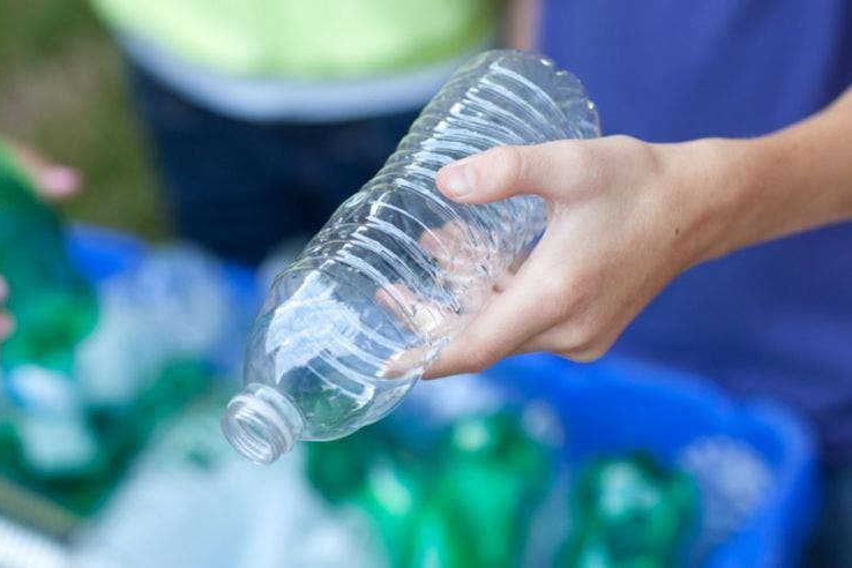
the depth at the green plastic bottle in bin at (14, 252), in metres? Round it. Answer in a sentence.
Seen from the camera, the green plastic bottle in bin at (14, 252) lies at a depth of 0.99 m.
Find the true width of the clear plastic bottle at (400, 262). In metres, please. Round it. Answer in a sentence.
The width across the clear plastic bottle at (400, 262) works out to 0.06 m.
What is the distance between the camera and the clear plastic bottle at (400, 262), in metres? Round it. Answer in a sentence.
From the viewpoint of this photo, the clear plastic bottle at (400, 262) is 0.65 m away.
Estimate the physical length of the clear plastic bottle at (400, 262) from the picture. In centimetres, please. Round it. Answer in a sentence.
Physically, the clear plastic bottle at (400, 262) is about 18 cm in length.
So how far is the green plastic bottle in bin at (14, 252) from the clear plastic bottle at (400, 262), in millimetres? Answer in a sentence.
Measured point to point, the green plastic bottle in bin at (14, 252) and the clear plastic bottle at (400, 262) are 389 mm apart.
